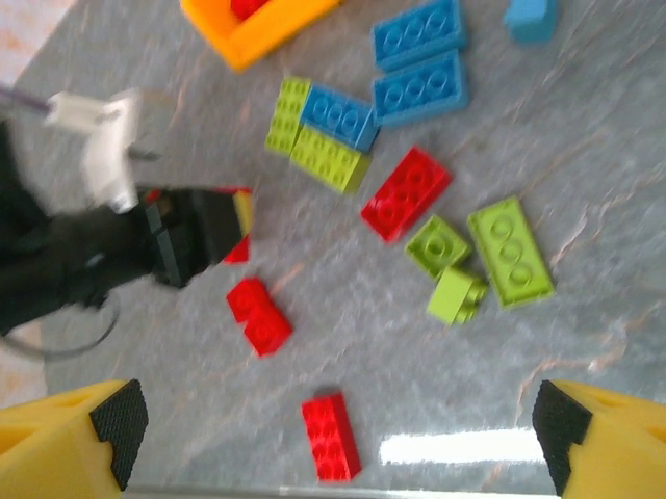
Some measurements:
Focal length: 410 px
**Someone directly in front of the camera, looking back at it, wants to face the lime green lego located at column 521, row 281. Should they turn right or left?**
Left

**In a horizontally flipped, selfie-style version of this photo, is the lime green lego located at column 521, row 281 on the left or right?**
Left

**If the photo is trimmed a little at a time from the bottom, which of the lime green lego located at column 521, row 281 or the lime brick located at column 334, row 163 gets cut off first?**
The lime green lego

